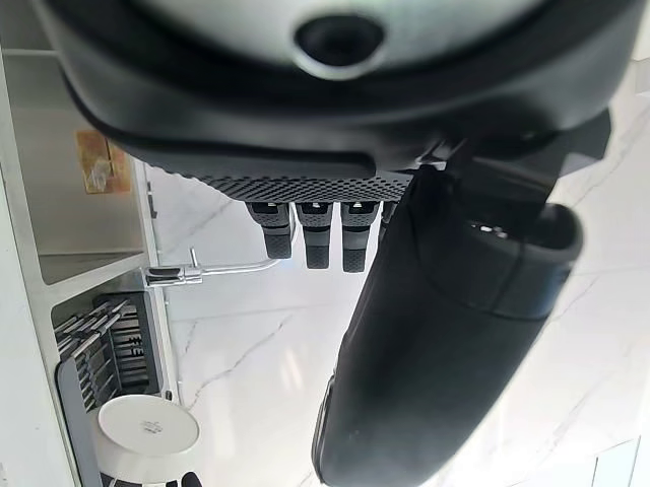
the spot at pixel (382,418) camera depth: 7.1 centimeters.
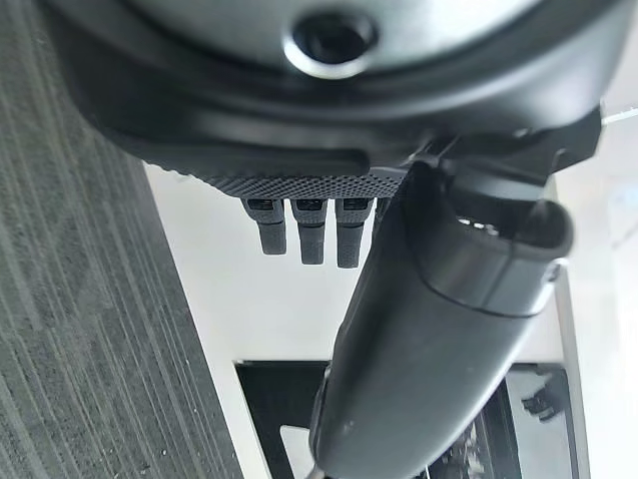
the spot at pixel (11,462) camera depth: 39.8 centimeters.
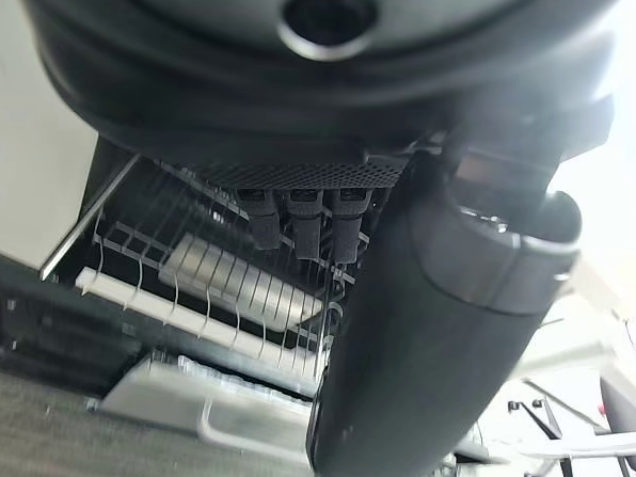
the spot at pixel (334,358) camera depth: 7.3 centimeters.
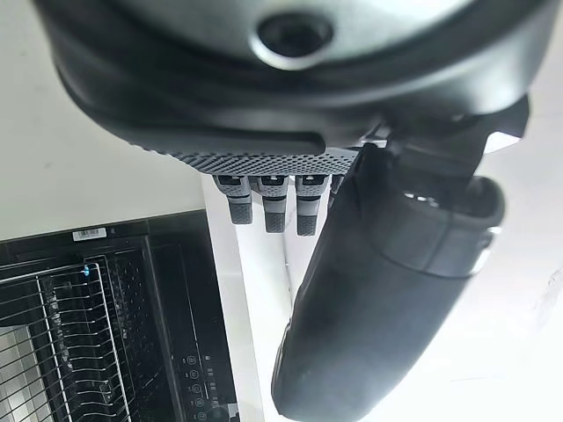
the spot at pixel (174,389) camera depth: 41.5 centimeters.
